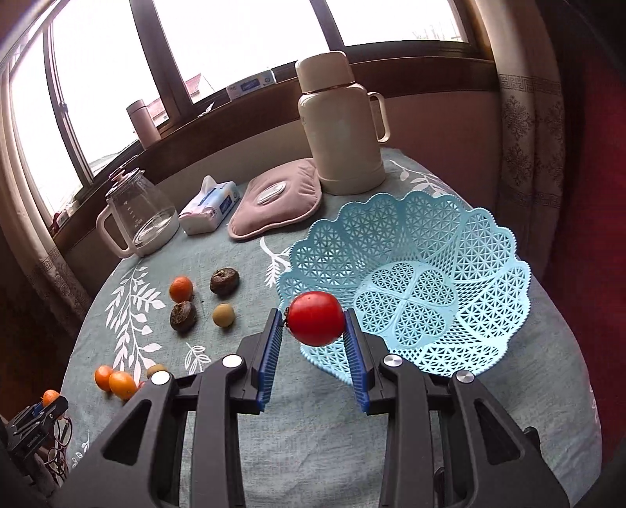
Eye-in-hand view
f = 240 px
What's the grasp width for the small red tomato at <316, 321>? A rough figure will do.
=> 3 centimetres
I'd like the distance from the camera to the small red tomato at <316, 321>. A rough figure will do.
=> 11 centimetres
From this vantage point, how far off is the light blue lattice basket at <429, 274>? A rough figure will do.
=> 23 centimetres
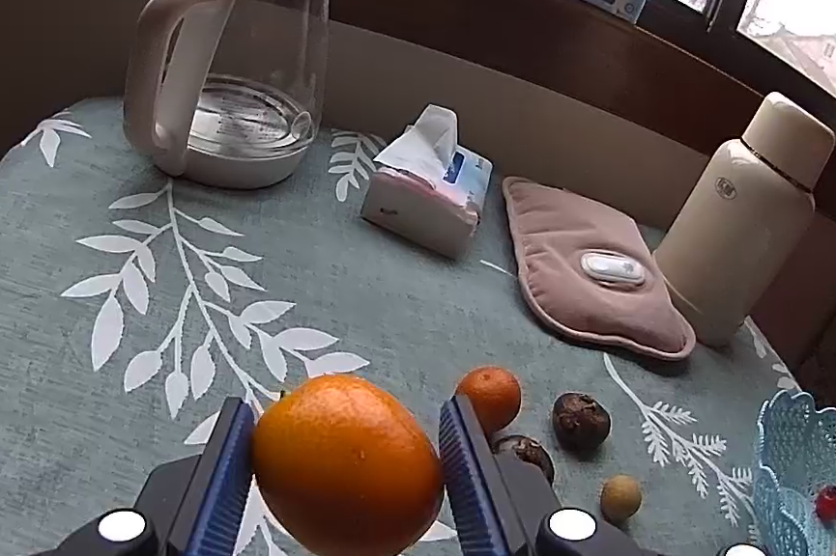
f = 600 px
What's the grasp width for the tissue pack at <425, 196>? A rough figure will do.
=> 10 centimetres
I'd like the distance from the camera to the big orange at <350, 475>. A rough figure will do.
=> 10 centimetres
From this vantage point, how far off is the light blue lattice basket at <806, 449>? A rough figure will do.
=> 37 centimetres
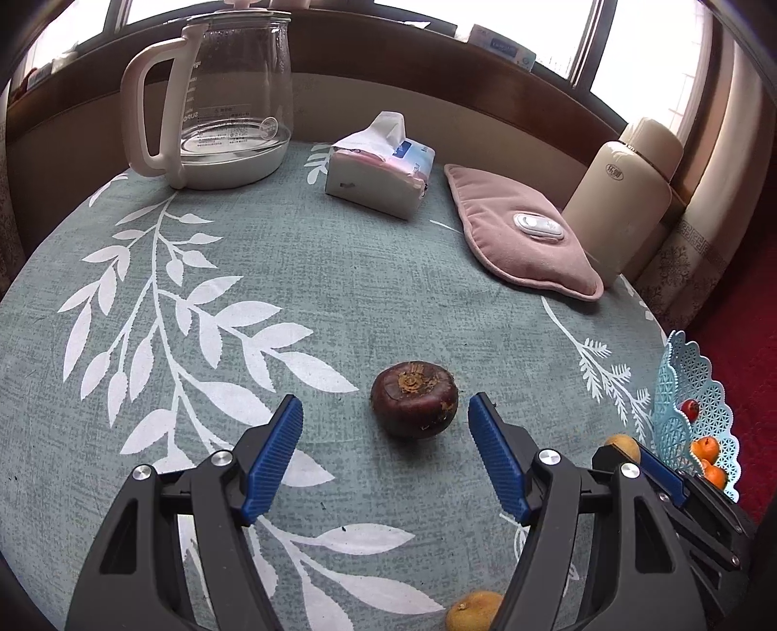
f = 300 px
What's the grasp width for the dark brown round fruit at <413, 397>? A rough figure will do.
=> 4 centimetres
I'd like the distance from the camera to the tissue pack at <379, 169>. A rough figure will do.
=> 25 centimetres
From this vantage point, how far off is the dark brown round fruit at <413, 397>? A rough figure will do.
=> 13 centimetres
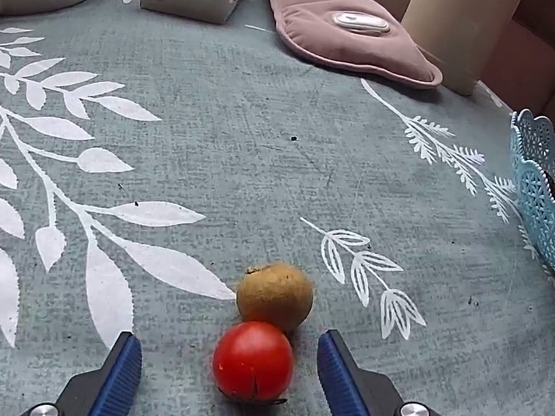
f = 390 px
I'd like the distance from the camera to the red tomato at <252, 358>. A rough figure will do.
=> 12 centimetres
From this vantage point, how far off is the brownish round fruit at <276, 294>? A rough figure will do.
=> 13 centimetres
